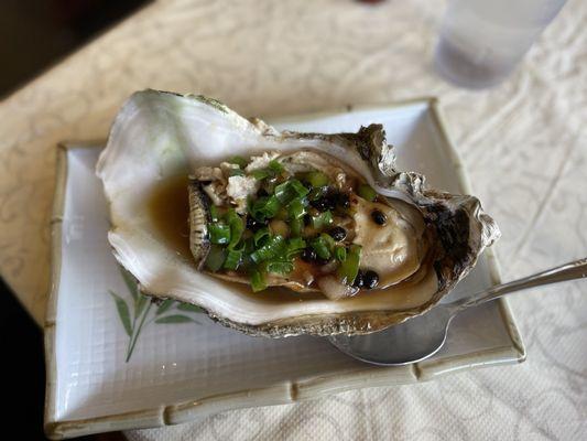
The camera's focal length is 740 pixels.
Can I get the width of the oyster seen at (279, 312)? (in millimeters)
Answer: 97 millimeters
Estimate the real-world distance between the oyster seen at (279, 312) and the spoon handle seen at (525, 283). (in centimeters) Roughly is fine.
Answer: 12 centimeters
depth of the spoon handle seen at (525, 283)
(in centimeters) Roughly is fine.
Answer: 35 centimeters
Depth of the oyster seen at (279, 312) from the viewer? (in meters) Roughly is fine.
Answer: 0.34 meters
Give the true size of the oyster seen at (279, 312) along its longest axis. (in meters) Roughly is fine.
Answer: 0.18 meters
